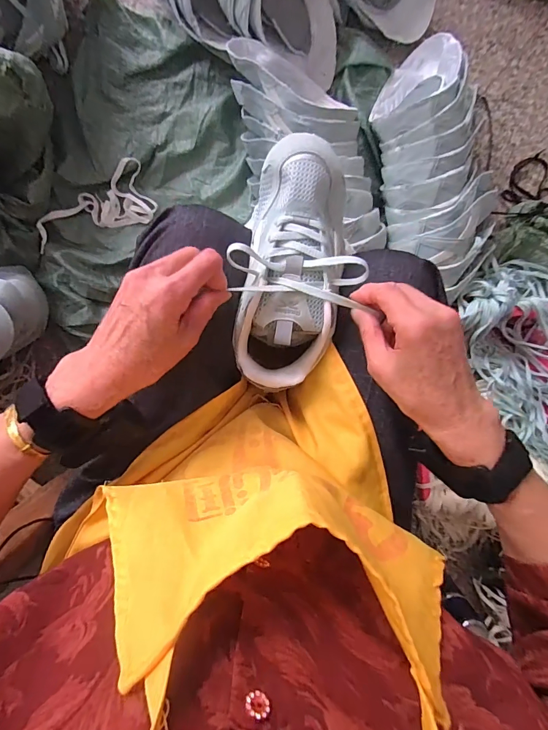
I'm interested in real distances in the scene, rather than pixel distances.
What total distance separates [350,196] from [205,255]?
1.378 ft

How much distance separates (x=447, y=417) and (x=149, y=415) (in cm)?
25.5

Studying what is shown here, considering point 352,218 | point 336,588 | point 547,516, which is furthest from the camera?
point 352,218

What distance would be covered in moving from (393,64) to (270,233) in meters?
0.64

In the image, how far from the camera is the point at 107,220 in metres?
0.73

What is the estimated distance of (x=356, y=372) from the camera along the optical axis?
37.6 cm

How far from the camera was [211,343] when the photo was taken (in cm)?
37.9

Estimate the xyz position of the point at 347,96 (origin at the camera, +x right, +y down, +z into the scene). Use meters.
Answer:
(0.139, -0.511, 0.713)

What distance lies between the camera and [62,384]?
279 mm

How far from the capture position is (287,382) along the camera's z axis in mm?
374

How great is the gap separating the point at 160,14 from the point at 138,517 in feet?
2.93

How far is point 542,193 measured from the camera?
770 mm

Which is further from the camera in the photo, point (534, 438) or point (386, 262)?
point (534, 438)

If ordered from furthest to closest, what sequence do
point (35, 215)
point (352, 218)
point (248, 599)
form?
point (35, 215)
point (352, 218)
point (248, 599)

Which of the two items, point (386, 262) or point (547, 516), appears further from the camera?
point (386, 262)

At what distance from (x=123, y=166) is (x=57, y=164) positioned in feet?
0.38

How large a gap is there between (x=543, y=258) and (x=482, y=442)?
653mm

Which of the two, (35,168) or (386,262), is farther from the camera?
(35,168)

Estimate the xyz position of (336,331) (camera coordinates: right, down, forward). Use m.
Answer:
(0.065, -0.035, 0.388)

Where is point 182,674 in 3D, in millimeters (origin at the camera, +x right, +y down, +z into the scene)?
(-45, 151, 183)

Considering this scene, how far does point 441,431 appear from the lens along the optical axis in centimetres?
29.5

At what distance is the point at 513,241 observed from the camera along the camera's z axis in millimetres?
729

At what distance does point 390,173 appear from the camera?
0.67 metres
